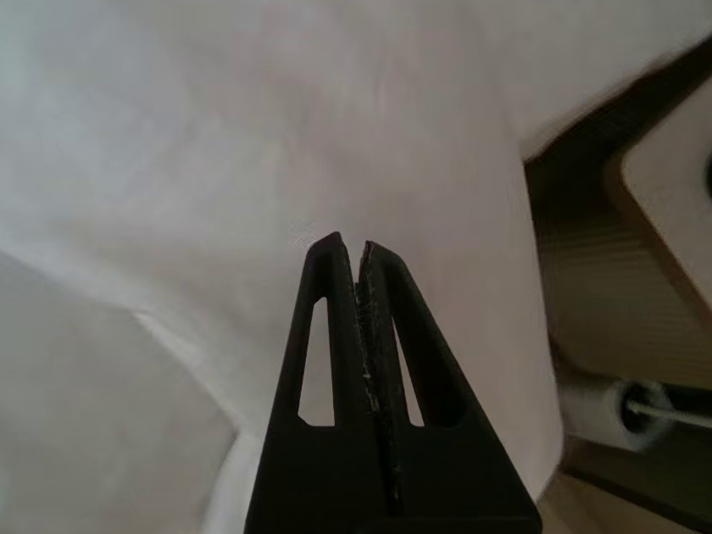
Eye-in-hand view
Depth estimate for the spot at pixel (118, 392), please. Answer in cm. approximately 19.7 cm
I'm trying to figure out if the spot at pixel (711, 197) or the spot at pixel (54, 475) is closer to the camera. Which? the spot at pixel (54, 475)
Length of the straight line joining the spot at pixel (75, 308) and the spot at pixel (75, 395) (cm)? approximately 3.1 cm
